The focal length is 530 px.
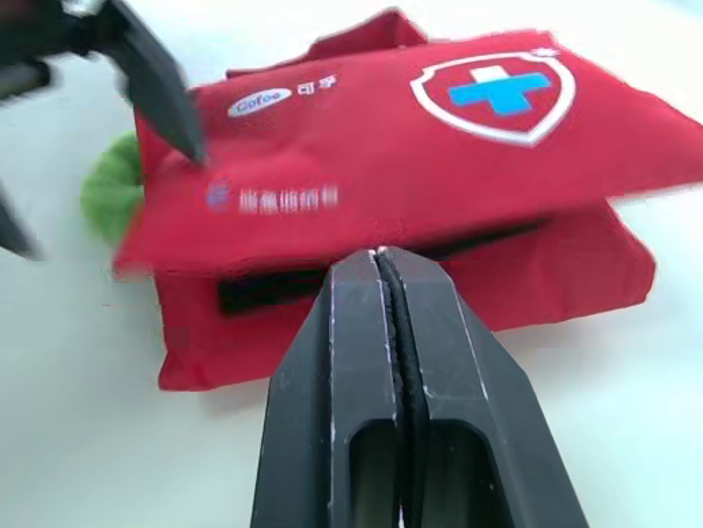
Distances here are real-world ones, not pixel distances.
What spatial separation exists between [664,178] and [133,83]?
188 mm

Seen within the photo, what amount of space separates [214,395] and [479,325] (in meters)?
0.146

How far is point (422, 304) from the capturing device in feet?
0.236

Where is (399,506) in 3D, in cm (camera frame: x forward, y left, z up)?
(6.3, -0.5, -2.8)

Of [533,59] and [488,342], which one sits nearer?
[488,342]

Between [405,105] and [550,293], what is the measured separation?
87 millimetres

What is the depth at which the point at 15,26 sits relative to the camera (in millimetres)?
178

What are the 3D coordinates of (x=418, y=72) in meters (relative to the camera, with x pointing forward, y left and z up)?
(0.211, -0.027, 0.077)

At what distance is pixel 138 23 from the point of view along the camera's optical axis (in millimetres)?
195

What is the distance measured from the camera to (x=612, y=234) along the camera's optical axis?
0.201 meters

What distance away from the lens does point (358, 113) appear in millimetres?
198

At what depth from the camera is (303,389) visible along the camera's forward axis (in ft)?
0.208

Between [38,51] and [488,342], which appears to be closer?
[488,342]

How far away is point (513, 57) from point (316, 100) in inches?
3.15

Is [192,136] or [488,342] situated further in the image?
[192,136]

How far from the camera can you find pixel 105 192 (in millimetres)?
246

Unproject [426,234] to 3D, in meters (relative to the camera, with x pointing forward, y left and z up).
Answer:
(0.158, -0.022, 0.009)

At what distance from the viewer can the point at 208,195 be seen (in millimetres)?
178

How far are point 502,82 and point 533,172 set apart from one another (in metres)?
0.048

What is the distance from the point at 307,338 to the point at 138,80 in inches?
6.62

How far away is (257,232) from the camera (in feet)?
0.541
